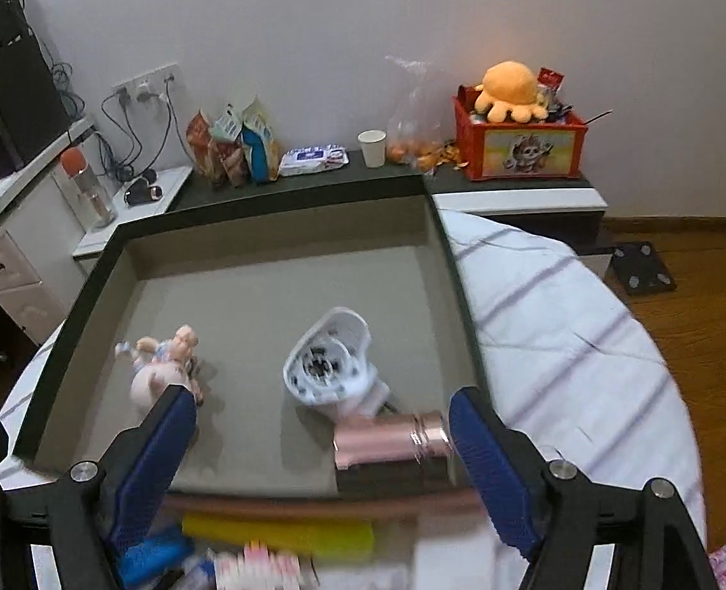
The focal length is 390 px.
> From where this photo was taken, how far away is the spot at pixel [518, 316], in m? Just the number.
0.264
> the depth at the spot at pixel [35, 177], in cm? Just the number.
77.2
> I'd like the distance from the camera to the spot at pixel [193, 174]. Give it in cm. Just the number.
115.5
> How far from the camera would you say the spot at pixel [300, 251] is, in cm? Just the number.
33.4
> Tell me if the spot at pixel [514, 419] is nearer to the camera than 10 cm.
No
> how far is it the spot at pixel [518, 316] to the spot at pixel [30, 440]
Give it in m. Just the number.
0.346
